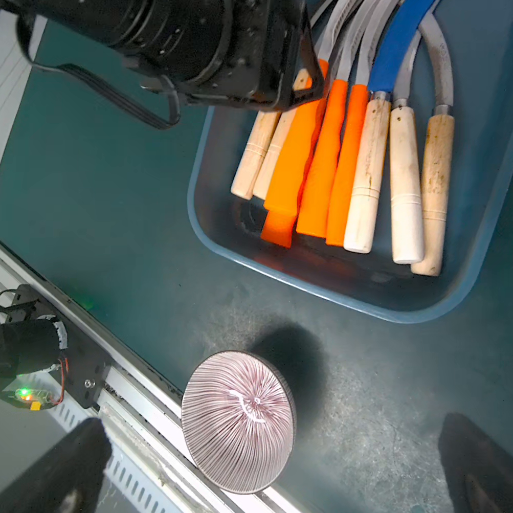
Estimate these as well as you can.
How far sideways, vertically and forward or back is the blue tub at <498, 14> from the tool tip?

right: 203 millimetres, then up: 122 millimetres, then forward: 292 millimetres

